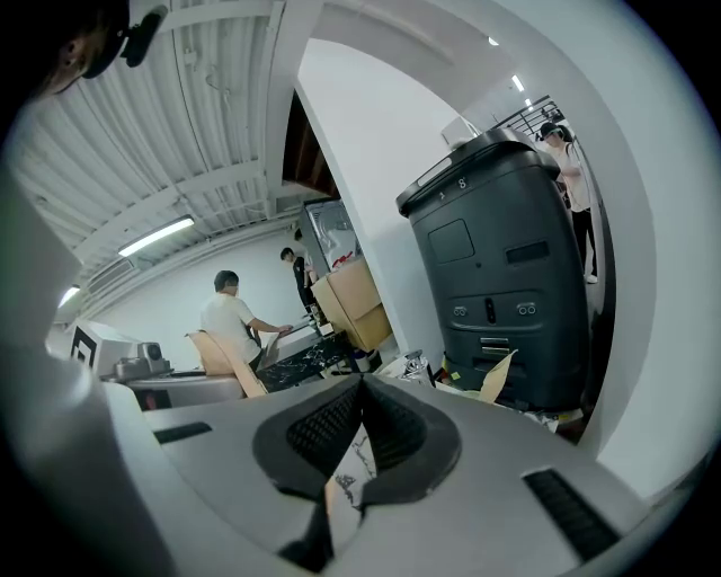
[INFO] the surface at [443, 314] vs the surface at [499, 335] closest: surface at [499, 335]
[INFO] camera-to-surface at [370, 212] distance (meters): 0.794
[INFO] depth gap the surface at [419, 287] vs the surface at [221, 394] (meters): 0.784
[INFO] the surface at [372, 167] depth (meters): 0.831
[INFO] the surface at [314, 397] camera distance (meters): 0.074
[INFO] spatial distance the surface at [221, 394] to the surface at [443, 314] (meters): 0.726
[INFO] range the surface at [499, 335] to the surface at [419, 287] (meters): 0.472
